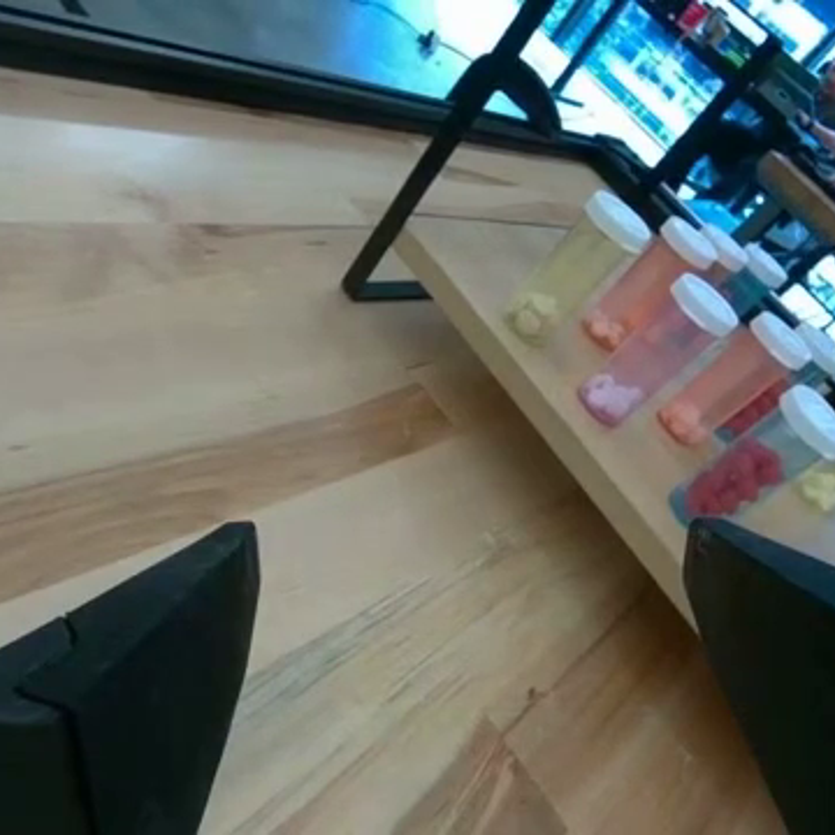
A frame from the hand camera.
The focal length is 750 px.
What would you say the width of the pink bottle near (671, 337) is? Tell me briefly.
22 millimetres
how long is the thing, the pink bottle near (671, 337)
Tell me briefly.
around 64 millimetres
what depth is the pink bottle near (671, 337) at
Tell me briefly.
Close to 277 millimetres.
